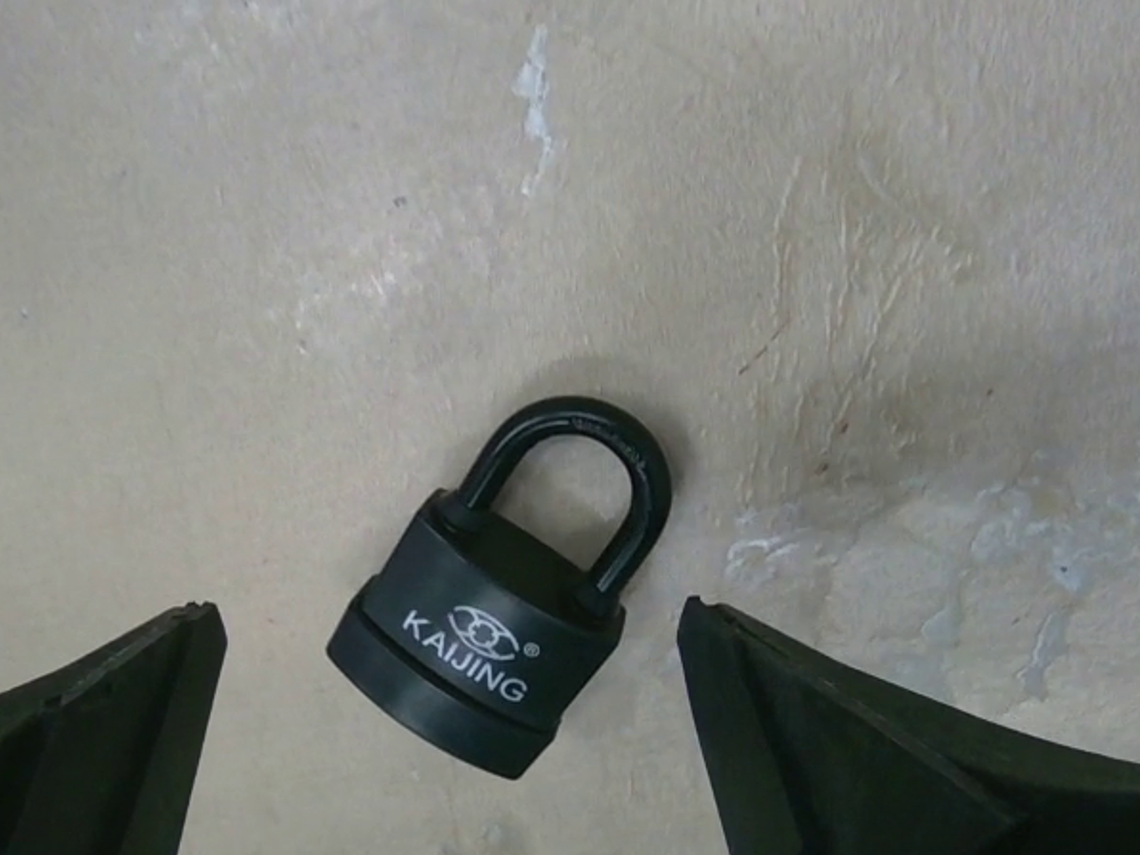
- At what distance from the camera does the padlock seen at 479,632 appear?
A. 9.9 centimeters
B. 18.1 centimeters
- B
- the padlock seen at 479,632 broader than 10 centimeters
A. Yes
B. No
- B
